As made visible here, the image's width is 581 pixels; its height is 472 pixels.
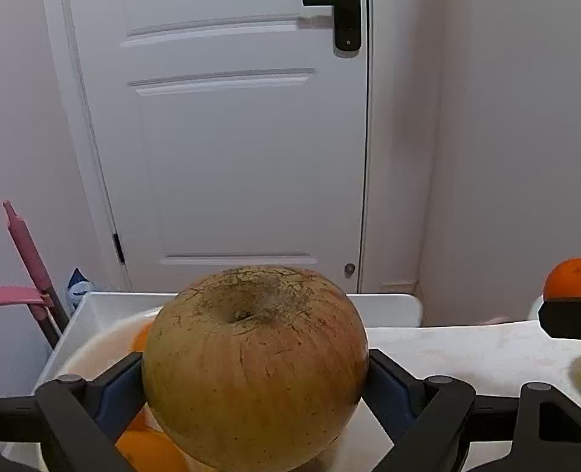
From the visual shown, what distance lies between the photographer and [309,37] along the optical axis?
1.047 meters

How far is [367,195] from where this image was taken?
1282mm

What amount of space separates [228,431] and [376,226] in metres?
1.260

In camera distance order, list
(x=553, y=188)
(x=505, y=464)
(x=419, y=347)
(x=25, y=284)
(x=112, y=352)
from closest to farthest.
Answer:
(x=505, y=464) → (x=112, y=352) → (x=419, y=347) → (x=553, y=188) → (x=25, y=284)

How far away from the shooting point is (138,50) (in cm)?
105.9

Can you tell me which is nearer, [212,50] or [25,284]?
[25,284]

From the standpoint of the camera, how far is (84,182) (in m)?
1.251

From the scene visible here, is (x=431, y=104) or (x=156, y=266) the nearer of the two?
(x=431, y=104)

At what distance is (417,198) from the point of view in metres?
1.288

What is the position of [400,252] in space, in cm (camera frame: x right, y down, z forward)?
(34.6, 5.1, 139.2)

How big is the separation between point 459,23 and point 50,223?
112.8 centimetres

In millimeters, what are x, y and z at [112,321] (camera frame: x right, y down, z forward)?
(-146, 70, 348)

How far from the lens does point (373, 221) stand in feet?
4.366

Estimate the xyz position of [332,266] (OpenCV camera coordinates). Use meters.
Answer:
(0.132, 0.095, 1.420)

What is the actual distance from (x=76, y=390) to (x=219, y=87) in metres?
1.114

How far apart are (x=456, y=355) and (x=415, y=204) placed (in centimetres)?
100.7

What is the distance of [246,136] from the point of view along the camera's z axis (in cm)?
119.1

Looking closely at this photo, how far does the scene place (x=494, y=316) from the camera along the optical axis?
0.828 m

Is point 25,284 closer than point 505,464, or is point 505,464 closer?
point 505,464

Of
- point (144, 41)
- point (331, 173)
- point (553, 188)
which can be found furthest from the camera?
point (331, 173)

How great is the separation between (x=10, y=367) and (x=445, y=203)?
1.147 m

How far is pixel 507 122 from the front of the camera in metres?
0.739

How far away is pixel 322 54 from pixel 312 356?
1074 mm
